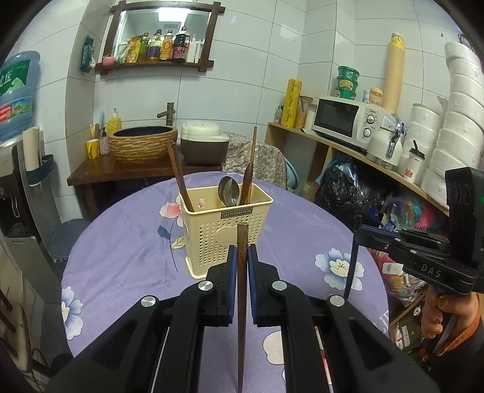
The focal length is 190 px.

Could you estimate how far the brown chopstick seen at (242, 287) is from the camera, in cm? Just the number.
11.9

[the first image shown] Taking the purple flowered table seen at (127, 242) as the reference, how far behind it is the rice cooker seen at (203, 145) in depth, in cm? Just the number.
40.9

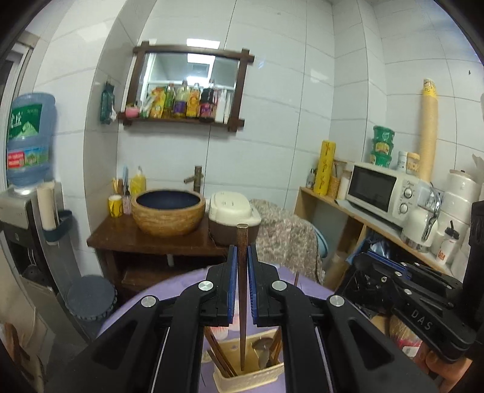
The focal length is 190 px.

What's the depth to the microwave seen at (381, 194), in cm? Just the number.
75.2

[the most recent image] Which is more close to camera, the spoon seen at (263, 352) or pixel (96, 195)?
spoon seen at (263, 352)

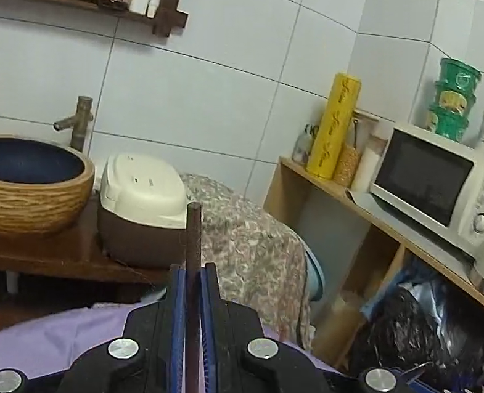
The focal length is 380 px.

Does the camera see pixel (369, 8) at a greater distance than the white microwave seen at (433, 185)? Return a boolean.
true

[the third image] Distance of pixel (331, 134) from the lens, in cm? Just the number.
124.0

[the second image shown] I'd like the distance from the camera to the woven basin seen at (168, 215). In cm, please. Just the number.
72.6

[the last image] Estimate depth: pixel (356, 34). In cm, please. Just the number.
137.9

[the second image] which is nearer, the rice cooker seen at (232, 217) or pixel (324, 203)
rice cooker seen at (232, 217)

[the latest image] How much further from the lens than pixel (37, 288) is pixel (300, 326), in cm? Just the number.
16.2

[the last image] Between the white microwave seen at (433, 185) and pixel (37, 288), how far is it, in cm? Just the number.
116.4

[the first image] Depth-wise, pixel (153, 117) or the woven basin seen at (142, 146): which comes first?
woven basin seen at (142, 146)

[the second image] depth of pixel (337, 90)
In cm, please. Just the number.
112.0

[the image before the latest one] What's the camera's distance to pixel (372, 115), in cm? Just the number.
89.7

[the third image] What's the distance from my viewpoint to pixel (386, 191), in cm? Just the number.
110.9

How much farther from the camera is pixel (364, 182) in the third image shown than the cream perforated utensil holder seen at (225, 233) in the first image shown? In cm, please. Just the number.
90.8

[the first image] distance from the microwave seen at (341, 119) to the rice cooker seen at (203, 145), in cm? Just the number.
75.8

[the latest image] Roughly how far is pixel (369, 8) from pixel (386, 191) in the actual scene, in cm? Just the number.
75.7

